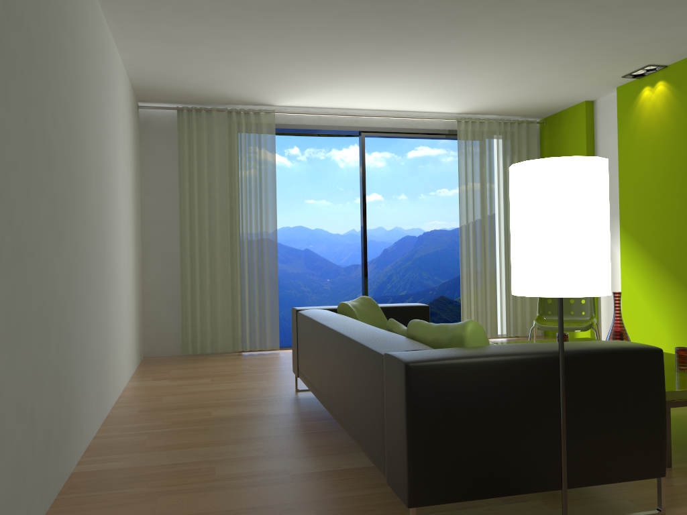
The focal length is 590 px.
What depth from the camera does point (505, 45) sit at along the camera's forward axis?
4.68m

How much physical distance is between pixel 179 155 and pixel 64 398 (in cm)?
393

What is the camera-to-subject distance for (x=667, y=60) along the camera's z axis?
201 inches

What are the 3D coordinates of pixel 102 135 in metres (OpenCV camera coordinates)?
(-1.56, -0.79, 3.85)

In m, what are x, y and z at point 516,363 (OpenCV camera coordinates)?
(0.59, 0.36, 2.04)

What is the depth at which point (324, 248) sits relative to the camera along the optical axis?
13.0m

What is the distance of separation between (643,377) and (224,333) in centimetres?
473

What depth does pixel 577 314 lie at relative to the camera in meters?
5.07

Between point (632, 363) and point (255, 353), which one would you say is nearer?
point (632, 363)

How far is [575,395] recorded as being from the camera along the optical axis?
2.08m

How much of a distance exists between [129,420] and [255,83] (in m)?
3.26

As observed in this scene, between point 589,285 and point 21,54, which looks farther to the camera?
point 21,54

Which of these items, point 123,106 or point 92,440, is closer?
point 92,440

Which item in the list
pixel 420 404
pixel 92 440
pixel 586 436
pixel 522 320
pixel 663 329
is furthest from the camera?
pixel 522 320

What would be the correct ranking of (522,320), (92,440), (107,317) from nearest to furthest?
(92,440), (107,317), (522,320)

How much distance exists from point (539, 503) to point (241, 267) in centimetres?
449

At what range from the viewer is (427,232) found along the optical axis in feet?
42.6

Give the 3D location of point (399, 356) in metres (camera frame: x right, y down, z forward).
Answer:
(0.19, 0.34, 2.06)

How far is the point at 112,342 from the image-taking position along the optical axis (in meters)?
4.09

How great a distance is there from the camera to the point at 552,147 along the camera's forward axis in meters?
7.01

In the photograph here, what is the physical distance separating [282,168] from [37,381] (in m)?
10.8

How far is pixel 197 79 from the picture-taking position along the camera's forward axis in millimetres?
5399

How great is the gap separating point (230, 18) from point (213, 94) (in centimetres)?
188
